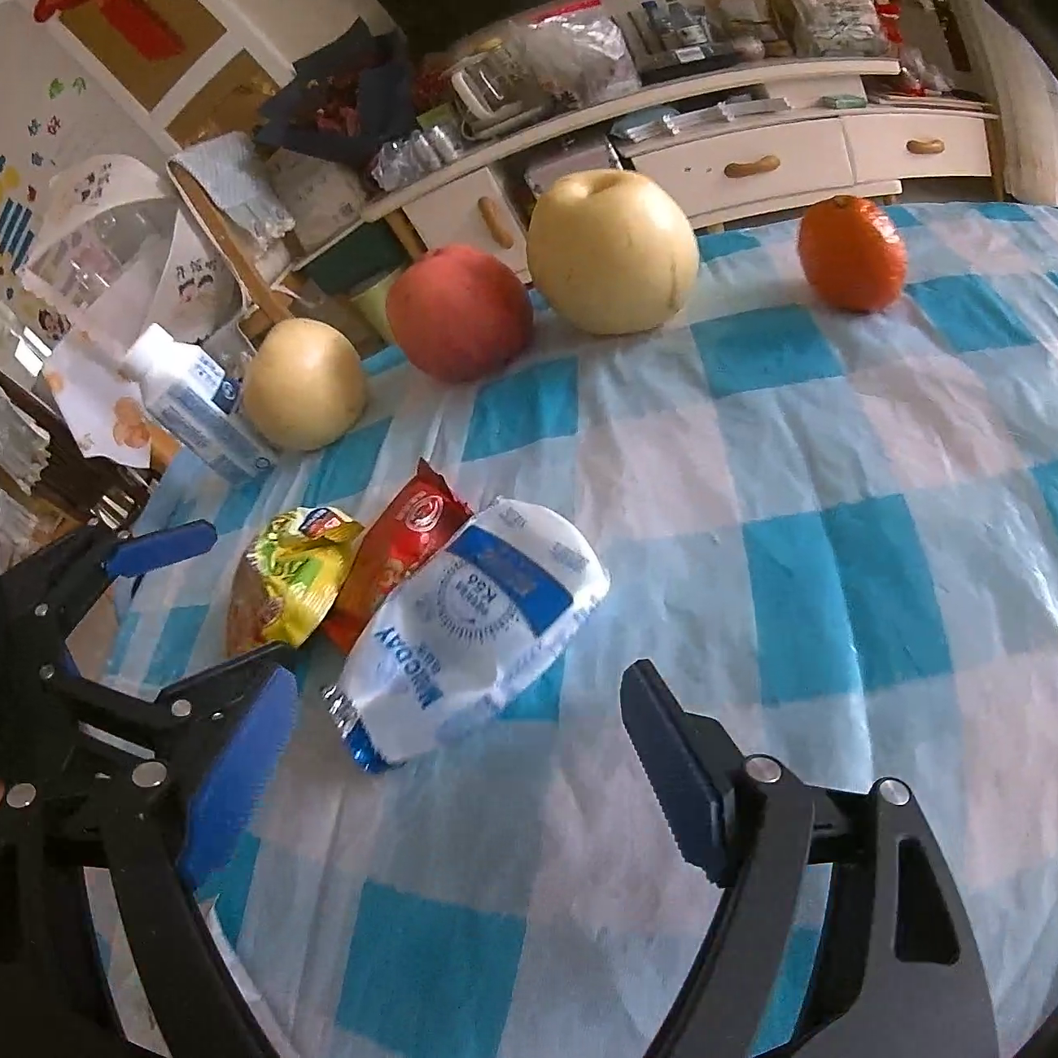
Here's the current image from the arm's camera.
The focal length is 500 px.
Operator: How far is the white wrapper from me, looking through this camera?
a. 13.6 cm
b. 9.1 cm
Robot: a.
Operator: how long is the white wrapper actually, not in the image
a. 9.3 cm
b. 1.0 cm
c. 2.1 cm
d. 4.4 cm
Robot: a.
